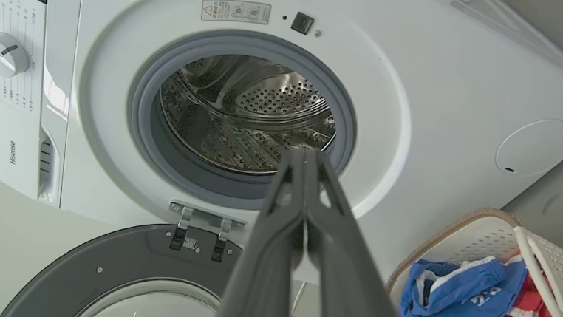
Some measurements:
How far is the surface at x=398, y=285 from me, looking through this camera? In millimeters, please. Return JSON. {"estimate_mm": 626}
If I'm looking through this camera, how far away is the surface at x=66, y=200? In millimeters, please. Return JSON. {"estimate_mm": 659}
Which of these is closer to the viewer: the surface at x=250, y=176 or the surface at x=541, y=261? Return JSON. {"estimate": "surface at x=541, y=261"}
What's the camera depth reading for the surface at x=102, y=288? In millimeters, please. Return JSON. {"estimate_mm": 568}
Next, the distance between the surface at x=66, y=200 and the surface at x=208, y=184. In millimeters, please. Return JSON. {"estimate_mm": 250}
